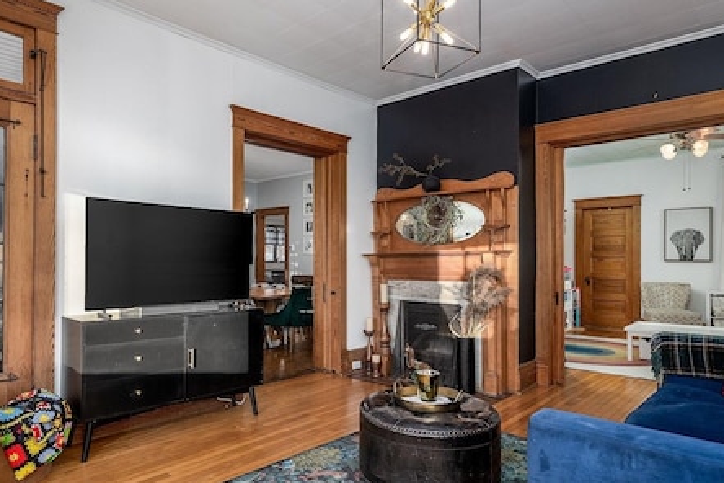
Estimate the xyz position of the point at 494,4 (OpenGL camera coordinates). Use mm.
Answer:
(934, 1716, -3667)

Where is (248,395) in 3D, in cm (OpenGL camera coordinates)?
(-101, -136, -405)

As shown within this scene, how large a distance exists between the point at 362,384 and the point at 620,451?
3.48 m

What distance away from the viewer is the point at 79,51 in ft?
10.2

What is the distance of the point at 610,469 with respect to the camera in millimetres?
1407

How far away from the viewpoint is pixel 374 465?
8.00 feet

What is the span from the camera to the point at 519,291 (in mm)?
4669

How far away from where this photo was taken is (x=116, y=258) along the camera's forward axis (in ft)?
9.65

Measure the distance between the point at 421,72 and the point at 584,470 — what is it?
4197 mm

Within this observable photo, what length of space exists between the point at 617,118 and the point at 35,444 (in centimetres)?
513

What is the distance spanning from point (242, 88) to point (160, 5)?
1.01 m

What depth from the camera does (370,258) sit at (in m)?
5.46

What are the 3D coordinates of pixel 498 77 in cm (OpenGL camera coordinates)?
(126, 156, -481)

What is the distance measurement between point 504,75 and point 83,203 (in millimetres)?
3873

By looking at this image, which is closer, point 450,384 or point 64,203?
point 64,203

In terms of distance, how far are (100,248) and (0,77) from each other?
1.22 metres

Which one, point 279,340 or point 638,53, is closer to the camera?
point 638,53

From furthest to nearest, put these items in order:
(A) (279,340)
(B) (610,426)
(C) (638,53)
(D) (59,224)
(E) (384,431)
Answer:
(A) (279,340)
(C) (638,53)
(D) (59,224)
(E) (384,431)
(B) (610,426)

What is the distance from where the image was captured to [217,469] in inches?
105

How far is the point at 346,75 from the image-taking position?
490 centimetres

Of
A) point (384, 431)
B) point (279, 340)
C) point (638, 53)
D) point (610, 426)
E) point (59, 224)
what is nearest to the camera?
point (610, 426)

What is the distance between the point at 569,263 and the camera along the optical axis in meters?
9.33

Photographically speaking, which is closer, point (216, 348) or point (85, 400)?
point (85, 400)
